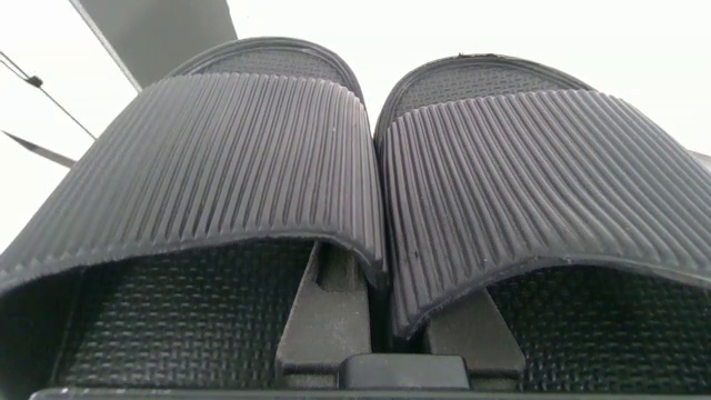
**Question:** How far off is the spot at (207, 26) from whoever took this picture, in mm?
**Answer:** About 570 mm

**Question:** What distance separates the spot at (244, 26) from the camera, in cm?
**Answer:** About 60.3 cm

